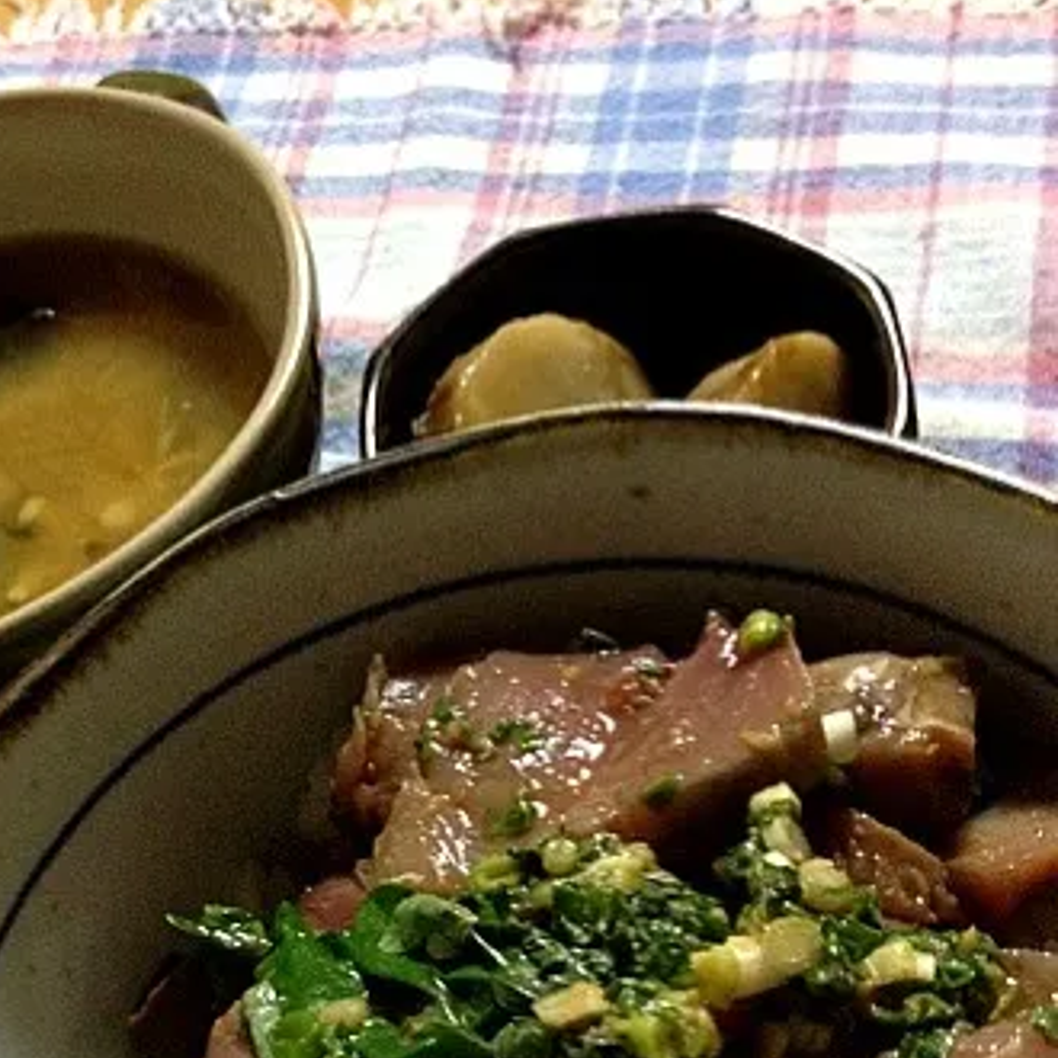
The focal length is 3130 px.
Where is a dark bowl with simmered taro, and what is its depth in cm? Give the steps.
Position in the image: (646, 328)
Opposite edges: (370, 360), (896, 315)
Size in the image = sqrt((896 - 370)**2 + (360 - 315)**2) = 528 px
Real size ~ 8.3 cm
Depth = focal length * real size / size in the image = 3130 * 8.3 / 528 = 49.2 cm
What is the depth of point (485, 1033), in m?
0.37
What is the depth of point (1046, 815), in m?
0.39
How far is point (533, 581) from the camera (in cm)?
41.9
